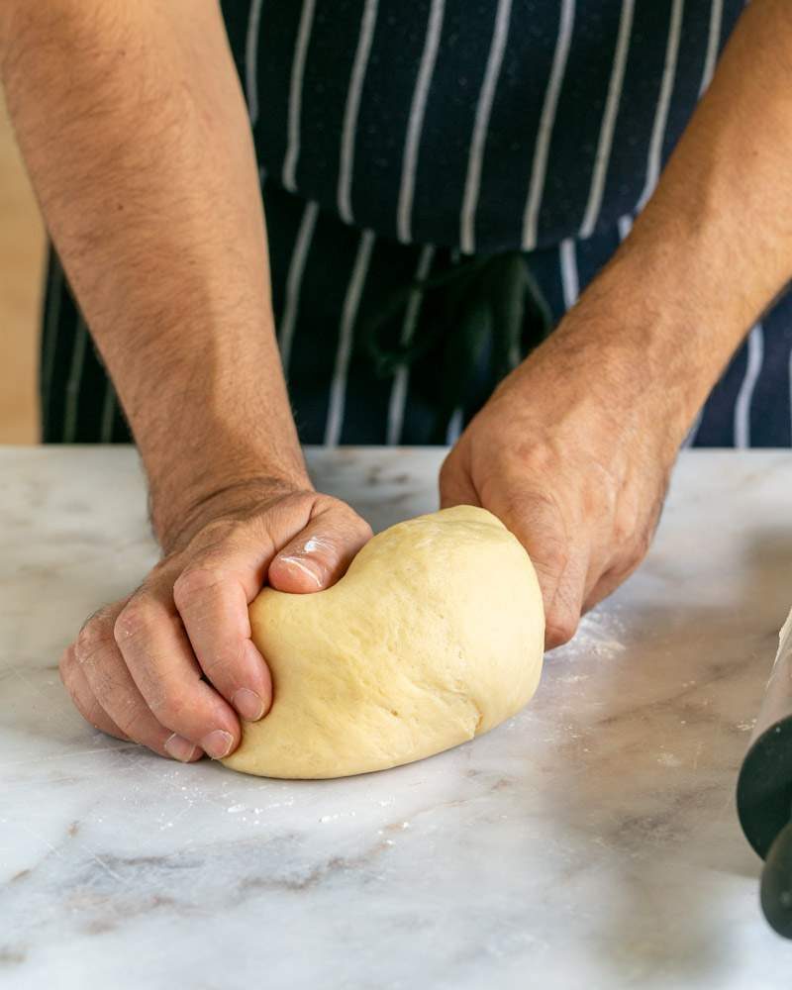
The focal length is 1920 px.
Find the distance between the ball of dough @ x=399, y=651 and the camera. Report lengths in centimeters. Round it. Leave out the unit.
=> 87
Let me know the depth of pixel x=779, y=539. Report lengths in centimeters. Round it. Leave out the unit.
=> 110
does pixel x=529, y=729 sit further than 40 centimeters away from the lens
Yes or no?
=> yes
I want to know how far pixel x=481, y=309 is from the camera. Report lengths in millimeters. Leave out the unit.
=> 1240
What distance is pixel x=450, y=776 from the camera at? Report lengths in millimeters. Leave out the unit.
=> 875
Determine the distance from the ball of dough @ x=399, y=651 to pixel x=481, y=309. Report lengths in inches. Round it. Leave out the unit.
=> 17
